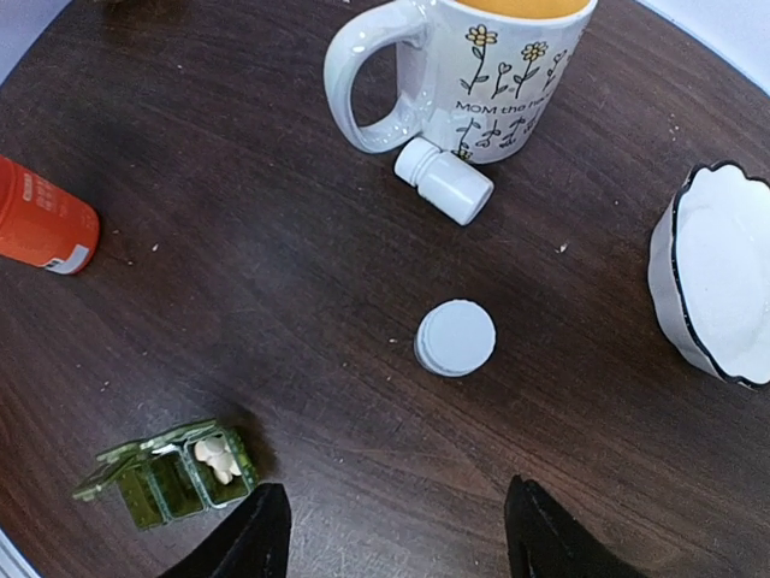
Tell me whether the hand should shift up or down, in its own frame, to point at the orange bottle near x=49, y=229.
up

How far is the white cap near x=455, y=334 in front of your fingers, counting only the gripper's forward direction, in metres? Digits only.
0.076

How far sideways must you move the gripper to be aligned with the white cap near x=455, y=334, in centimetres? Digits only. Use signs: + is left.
-2.4

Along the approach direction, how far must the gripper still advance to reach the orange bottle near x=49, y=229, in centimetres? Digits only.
11.8

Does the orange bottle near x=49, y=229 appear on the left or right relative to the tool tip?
left

